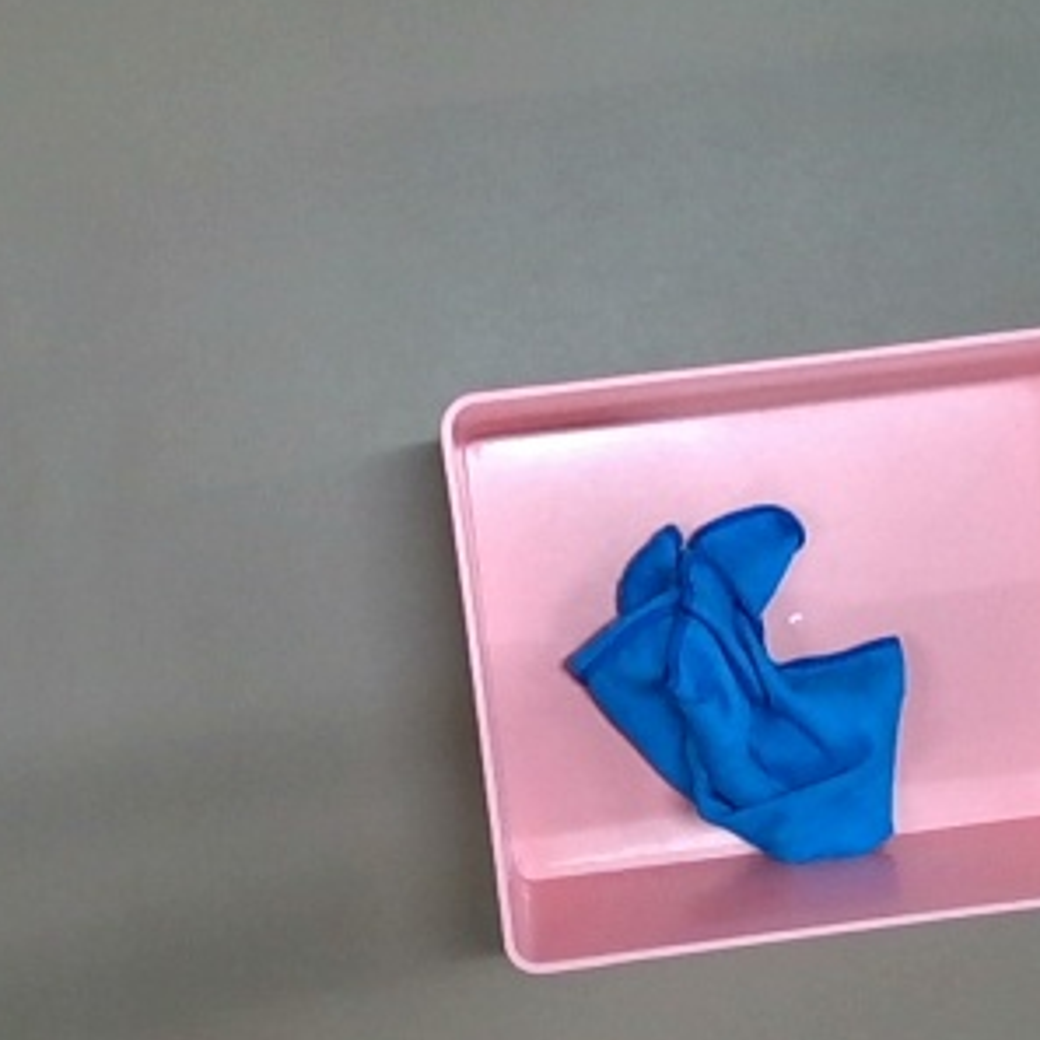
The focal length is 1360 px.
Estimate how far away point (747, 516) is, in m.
0.633
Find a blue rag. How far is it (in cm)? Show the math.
Location: (779, 747)
Endpoints: (641, 552), (892, 825)
Size in the image = sqrt((892 - 641)^2 + (825 - 552)^2) = 371 px
Actual size ≈ 17.2 cm
Distance from the camera = focal length * actual size / size in the image = 1360 * 17.2 / 371 = 63.1 cm
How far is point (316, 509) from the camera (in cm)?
63.3
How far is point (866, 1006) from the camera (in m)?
0.667
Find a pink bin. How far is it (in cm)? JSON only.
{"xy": [1010, 502], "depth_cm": 63.7}
